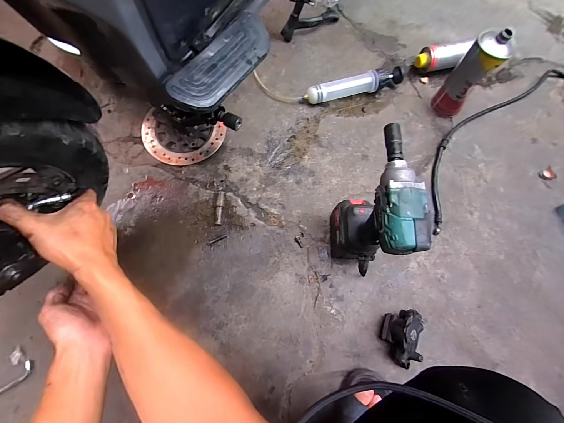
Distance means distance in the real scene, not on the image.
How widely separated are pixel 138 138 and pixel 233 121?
30.2cm

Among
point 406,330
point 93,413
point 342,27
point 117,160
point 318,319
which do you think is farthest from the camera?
point 342,27

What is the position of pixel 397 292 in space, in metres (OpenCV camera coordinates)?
(0.254, 0.180, 0.577)

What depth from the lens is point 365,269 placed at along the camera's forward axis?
1.936 feet

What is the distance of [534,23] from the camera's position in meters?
0.797

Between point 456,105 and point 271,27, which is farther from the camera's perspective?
point 271,27

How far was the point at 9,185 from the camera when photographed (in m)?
0.311

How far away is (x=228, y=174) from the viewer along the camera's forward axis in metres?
0.653

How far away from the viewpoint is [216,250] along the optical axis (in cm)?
59.1

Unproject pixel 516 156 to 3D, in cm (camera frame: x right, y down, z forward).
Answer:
(59.9, -14.1, 66.9)

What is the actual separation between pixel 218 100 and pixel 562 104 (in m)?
0.934

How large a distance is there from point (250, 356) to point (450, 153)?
26.67 inches

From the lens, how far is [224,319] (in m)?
0.551

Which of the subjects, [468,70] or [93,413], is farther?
[468,70]

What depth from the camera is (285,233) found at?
1.992 feet

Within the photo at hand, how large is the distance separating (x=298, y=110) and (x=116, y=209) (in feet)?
1.705

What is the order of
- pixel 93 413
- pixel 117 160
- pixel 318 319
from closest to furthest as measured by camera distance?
pixel 93 413 < pixel 318 319 < pixel 117 160

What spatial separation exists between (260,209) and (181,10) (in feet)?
1.329

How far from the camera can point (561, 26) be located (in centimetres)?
79.5

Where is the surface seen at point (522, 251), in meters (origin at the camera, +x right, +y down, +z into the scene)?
(0.557, 0.092, 0.606)

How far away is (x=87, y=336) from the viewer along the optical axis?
33.2 cm

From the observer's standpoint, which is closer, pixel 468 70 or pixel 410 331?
pixel 410 331

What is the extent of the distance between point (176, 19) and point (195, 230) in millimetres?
404
